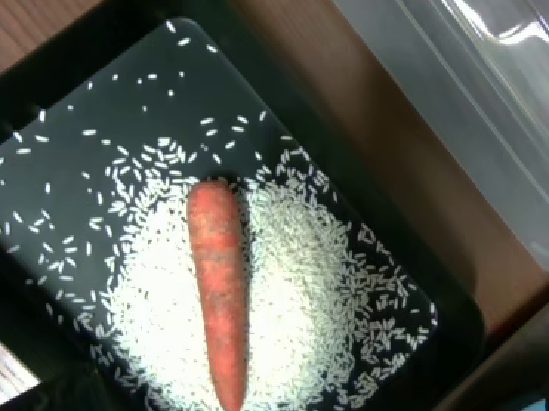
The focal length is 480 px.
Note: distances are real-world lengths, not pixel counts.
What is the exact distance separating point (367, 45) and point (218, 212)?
14.1 centimetres

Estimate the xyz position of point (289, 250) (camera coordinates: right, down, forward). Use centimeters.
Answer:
(0.9, 2.7, 28.6)

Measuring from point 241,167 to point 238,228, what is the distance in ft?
0.128

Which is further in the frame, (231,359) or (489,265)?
(489,265)

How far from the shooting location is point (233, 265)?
0.261 metres

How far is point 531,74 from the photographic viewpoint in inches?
12.31

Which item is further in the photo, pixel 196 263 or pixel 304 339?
pixel 304 339

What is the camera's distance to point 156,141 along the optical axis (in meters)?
0.279

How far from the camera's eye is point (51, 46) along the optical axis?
0.250 meters

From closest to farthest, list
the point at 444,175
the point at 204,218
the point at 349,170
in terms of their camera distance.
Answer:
the point at 204,218 < the point at 349,170 < the point at 444,175

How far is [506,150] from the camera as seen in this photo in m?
0.240

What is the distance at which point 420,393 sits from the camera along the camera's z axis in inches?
11.04

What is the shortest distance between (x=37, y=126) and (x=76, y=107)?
0.022m

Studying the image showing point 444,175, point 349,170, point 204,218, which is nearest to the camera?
point 204,218

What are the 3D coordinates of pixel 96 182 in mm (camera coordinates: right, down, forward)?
(-96, -12, 274)

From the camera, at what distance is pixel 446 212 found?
0.304m

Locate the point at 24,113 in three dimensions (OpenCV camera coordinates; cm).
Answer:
(-13.0, -4.8, 26.6)

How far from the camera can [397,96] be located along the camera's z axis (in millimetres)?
301

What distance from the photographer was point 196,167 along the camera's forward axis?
281 millimetres

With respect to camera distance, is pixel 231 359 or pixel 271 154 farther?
pixel 271 154

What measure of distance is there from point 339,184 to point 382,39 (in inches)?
3.46

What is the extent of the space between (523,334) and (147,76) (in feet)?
0.943

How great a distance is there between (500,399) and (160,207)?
251mm
